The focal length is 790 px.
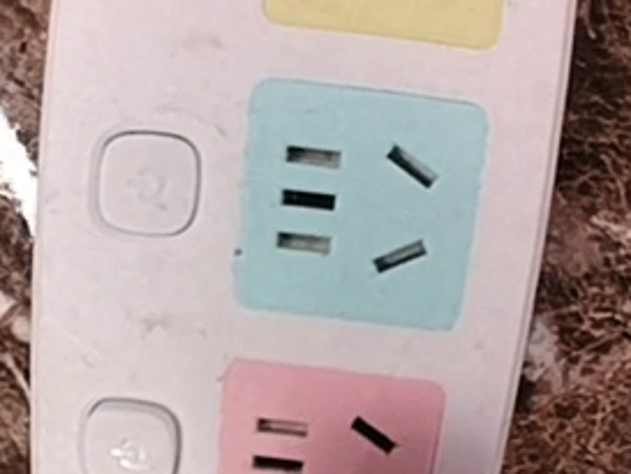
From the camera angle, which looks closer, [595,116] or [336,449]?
[336,449]

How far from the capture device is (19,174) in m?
0.146

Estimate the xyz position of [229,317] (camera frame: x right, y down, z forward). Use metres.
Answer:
(-0.013, 0.012, 0.118)

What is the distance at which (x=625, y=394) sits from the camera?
0.486 ft

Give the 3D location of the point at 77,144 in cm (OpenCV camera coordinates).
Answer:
(-3.5, -1.4, 11.5)

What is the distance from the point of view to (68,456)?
4.80 inches

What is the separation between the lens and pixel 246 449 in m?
0.120

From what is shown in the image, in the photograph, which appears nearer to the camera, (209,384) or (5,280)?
(209,384)

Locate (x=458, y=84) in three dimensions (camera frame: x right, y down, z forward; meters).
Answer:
(0.020, -0.022, 0.112)

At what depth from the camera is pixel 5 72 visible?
14.3 centimetres

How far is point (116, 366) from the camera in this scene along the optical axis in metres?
0.119

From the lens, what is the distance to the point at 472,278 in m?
0.116

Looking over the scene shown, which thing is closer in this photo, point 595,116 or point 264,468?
point 264,468

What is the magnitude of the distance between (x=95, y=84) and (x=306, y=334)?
4.9cm

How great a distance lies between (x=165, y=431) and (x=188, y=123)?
4.7 cm

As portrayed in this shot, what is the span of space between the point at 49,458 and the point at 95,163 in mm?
49

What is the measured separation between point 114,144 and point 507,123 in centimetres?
5.7

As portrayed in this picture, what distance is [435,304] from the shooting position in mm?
116

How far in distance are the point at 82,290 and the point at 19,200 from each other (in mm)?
39

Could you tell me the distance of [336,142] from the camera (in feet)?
0.373

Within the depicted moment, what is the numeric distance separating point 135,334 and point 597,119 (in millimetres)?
91
